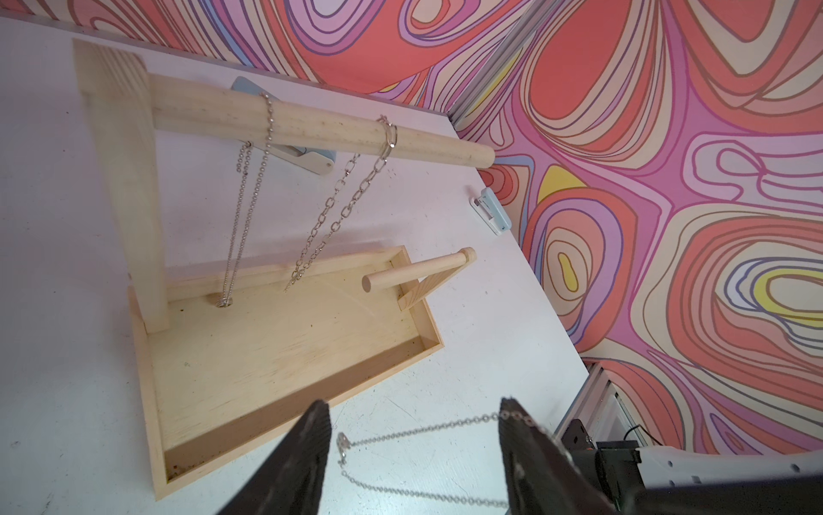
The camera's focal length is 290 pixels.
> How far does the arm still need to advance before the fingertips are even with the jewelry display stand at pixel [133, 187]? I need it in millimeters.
approx. 54 millimeters
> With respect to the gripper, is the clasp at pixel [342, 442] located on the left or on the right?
left
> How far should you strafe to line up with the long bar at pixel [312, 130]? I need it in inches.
left 1.9 inches
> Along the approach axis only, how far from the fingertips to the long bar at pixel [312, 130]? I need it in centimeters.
approx. 8.4 centimeters
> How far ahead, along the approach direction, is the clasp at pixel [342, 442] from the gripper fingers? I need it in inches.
approx. 4.8 inches
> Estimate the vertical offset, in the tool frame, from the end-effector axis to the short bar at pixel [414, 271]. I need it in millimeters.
down 50 millimeters
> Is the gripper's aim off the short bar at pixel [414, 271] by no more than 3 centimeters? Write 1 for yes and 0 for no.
0
